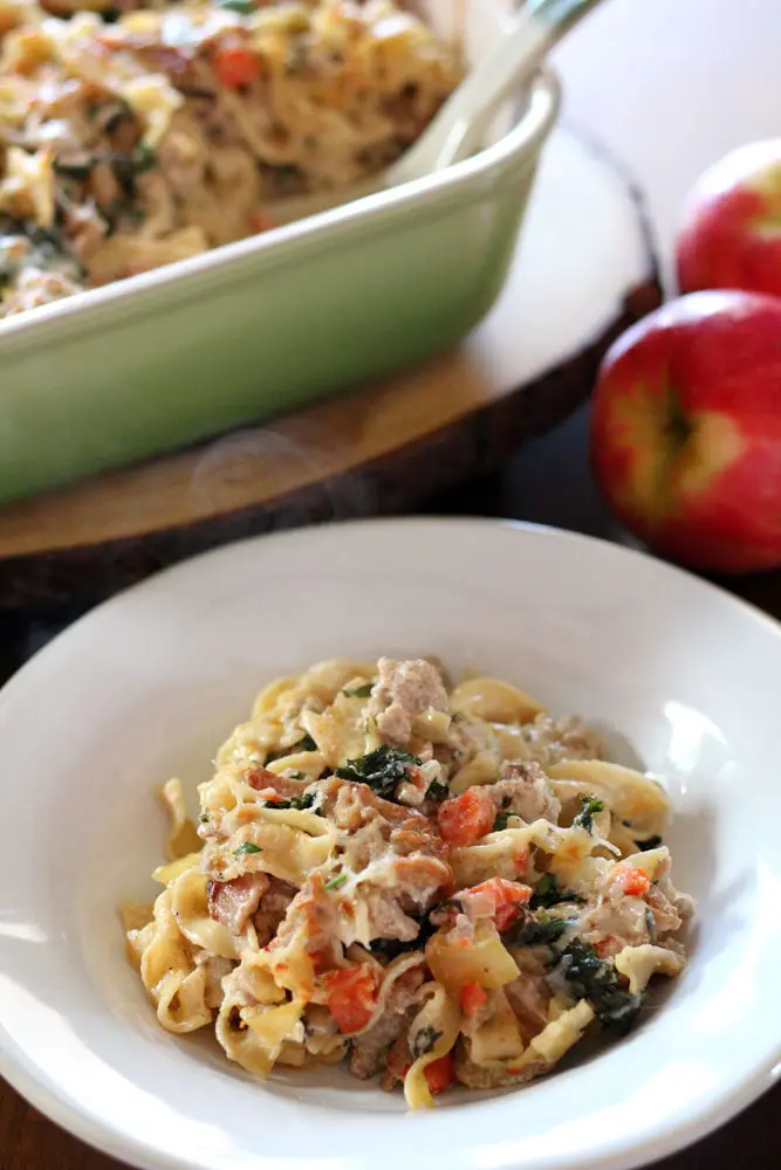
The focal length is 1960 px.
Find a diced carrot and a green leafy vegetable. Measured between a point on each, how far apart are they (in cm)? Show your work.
Diced carrot: pixel (351, 996), depth: about 48.7 cm
Green leafy vegetable: pixel (598, 985), depth: about 49.8 cm
Difference across the image: about 6.2 cm
Depth difference = 49.8 - 48.7 = 1.1 cm
Distance = sqrt(difference across the image^2 + depth difference^2) = sqrt(6.2^2 + 1.1^2) = 6.3 cm
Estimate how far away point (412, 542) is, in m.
0.627
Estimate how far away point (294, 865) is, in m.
0.509
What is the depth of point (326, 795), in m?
0.527
